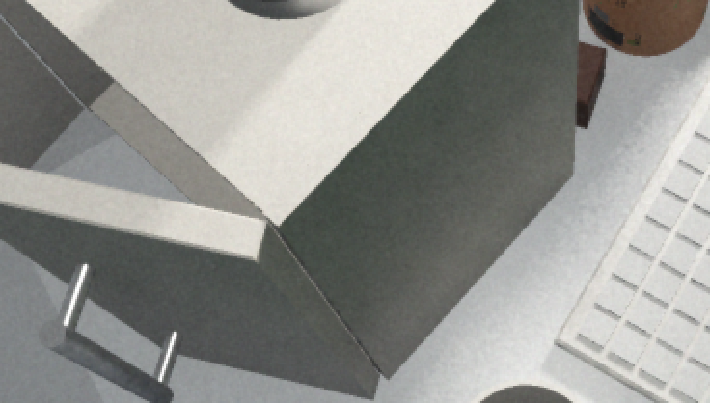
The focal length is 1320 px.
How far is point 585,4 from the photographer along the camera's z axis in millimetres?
755

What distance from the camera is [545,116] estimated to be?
614mm

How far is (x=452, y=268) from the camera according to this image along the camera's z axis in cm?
67.3

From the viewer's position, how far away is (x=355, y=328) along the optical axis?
1.988 ft
